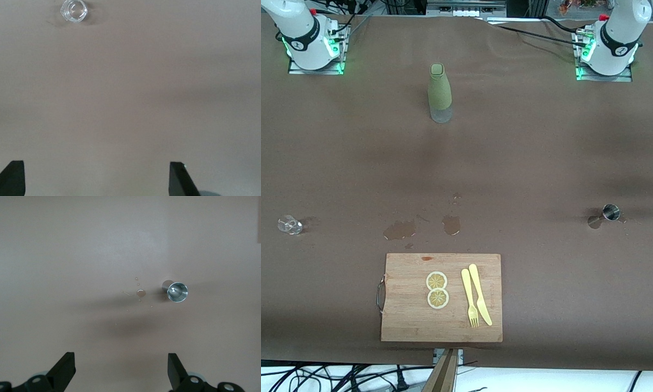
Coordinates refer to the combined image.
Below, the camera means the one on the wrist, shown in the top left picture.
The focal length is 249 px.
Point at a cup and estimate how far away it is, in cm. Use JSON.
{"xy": [74, 10], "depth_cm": 54.6}
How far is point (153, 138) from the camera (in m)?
0.640
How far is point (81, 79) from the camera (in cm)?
59.2
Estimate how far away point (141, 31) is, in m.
0.562
